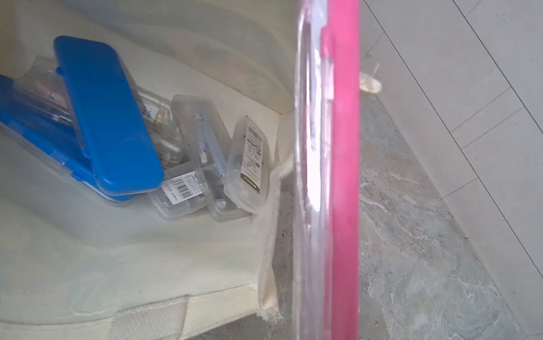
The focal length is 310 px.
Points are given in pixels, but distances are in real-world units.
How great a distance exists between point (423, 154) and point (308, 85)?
0.624 m

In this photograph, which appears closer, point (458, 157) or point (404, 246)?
point (404, 246)

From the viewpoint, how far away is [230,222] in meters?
0.310

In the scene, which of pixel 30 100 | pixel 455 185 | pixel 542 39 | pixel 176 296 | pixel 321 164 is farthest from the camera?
pixel 455 185

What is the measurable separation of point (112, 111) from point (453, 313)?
0.536 metres

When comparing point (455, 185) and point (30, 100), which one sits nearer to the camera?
point (30, 100)

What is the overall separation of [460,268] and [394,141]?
264 millimetres

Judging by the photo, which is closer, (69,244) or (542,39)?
(69,244)

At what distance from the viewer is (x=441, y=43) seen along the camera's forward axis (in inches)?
21.56

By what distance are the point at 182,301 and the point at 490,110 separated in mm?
568

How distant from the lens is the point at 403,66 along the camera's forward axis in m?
0.615

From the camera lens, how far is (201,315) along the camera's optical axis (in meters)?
0.169

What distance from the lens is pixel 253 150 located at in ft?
1.083

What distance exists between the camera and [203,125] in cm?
35.5

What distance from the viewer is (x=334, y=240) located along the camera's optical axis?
2.78 inches

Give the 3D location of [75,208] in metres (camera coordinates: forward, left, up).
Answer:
(0.276, 0.155, -0.031)

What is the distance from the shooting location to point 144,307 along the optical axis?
17.7 centimetres

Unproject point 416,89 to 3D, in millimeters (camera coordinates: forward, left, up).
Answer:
(604, -293, 148)

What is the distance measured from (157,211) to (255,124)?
13.6 centimetres

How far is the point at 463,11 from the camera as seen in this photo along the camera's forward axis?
0.505 meters

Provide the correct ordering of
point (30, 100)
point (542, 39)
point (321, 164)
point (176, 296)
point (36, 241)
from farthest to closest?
1. point (542, 39)
2. point (30, 100)
3. point (36, 241)
4. point (176, 296)
5. point (321, 164)

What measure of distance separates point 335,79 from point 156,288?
165 mm

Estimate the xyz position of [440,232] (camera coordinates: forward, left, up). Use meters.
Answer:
(0.538, -0.322, -0.110)
